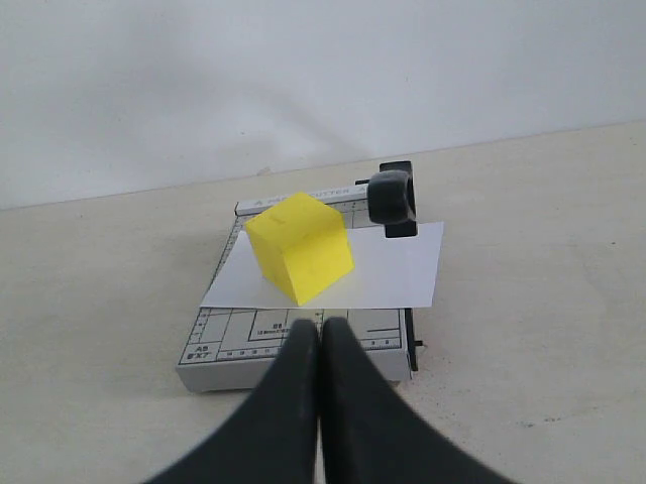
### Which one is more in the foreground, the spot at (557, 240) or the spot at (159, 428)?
the spot at (159, 428)

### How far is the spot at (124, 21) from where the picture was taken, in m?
~0.600 meters

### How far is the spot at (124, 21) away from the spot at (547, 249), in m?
~0.535 meters

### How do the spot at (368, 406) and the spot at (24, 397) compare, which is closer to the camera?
the spot at (368, 406)

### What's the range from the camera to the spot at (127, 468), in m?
~0.367 meters

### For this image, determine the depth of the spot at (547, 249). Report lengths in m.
~0.460 meters

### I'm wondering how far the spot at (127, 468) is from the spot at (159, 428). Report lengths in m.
~0.034 meters

